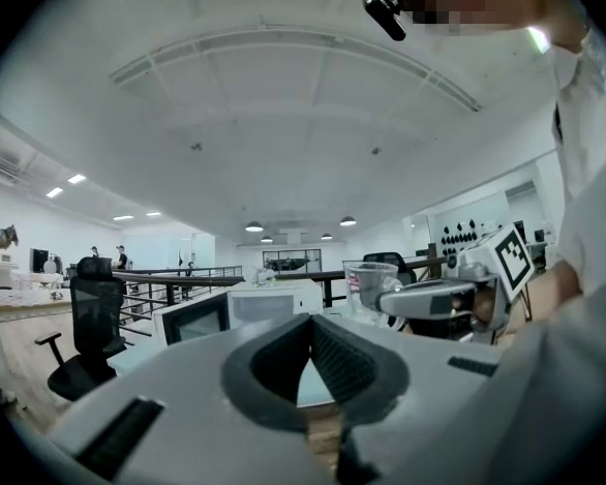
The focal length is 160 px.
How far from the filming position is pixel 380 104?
1.97 meters

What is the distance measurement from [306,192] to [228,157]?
2508mm

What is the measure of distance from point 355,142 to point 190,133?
333.9 cm

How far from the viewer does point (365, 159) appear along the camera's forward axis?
3.40 metres

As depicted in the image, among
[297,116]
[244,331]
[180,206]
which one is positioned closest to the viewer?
[244,331]

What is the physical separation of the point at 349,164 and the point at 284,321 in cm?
421.8

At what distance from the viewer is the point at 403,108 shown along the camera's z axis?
1933 millimetres

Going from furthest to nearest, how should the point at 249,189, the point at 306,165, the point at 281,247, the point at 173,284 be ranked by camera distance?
the point at 281,247 → the point at 249,189 → the point at 306,165 → the point at 173,284

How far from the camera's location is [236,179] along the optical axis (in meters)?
3.90

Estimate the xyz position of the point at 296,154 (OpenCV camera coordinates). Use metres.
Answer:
(-0.172, -2.001, 3.249)

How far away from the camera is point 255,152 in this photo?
308.1cm

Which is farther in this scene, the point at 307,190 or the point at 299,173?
the point at 307,190

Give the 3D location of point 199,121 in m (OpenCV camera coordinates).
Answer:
(-1.872, -2.099, 2.041)

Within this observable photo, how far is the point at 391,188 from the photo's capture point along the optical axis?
4.04m

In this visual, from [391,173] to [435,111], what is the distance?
2090 millimetres

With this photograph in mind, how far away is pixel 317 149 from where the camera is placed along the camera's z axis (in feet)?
10.19

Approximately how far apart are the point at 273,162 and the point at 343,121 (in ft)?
6.04

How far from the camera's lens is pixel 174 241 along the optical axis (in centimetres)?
462.2

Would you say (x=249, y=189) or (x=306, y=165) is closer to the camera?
(x=306, y=165)

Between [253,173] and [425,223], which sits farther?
[425,223]

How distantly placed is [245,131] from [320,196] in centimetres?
306.5

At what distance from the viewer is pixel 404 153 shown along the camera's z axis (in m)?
3.08

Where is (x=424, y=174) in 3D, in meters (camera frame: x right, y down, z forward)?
(2.957, -1.659, 2.979)
